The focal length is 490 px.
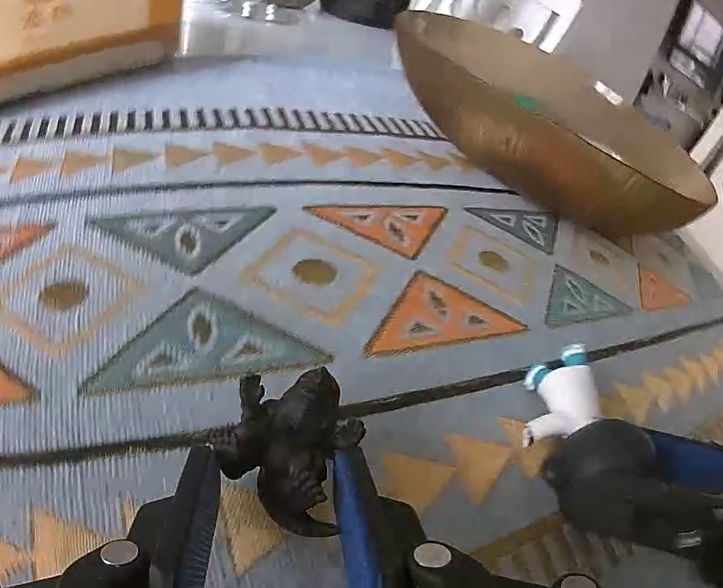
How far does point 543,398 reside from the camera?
0.19m

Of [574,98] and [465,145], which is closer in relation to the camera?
[465,145]

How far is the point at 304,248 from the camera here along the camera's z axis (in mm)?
207

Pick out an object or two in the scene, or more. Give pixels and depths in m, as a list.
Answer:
- dark dinosaur figurine [290, 440]: 0.122 m

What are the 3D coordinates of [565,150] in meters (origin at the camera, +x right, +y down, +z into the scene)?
(0.104, -0.072, 0.225)

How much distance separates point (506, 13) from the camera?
74.8 cm

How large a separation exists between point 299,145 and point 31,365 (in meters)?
0.19

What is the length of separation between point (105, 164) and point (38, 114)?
0.257 ft

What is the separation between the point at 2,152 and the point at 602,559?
12.75 inches

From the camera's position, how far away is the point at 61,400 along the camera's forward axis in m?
0.12

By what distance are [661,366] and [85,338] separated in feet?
0.90

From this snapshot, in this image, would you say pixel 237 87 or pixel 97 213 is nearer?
pixel 97 213

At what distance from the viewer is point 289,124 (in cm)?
28.8

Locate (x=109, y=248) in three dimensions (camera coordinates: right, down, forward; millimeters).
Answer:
(-97, -19, 173)

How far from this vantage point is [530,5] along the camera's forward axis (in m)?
0.70

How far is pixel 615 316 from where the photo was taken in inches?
9.89

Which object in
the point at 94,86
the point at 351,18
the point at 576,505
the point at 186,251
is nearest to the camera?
the point at 576,505

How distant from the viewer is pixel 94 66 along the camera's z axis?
25.8 centimetres
